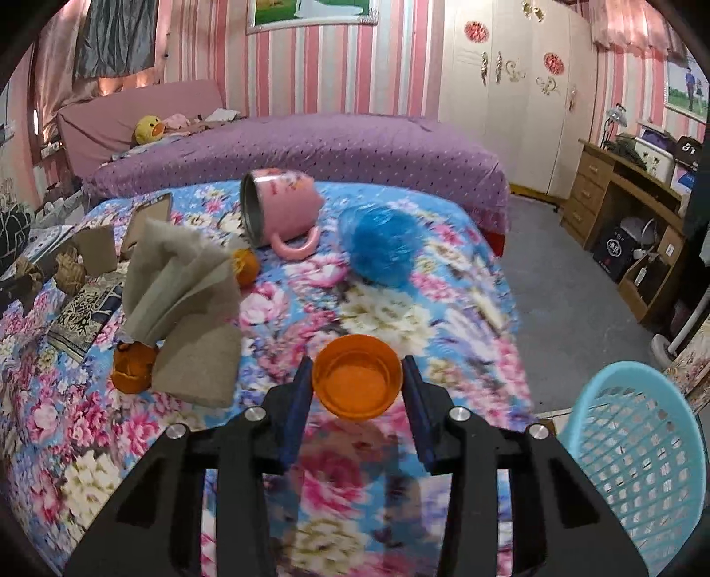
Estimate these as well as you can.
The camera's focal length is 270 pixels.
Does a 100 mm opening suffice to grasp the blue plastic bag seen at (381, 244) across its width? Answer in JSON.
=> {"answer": true}
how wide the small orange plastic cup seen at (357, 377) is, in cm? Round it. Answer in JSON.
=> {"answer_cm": 4}
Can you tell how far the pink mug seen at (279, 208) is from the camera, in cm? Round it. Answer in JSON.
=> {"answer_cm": 23}
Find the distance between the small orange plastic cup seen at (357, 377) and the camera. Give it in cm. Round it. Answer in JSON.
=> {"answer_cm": 11}
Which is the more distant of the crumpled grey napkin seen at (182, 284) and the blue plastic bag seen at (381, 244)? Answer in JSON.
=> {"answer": "blue plastic bag"}
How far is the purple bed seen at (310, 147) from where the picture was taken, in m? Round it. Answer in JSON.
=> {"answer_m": 0.82}
